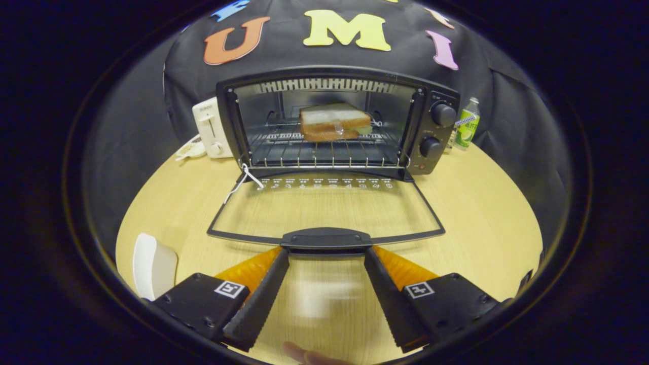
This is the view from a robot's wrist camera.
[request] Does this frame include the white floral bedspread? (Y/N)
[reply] N.
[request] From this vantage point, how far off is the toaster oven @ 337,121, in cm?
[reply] 21.1 centimeters.
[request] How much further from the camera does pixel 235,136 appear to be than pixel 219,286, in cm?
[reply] 12.8 centimeters.
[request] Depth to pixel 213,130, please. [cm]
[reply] 23.9 centimeters.
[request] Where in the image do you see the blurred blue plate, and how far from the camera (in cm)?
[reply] This photo doesn't show any blurred blue plate.
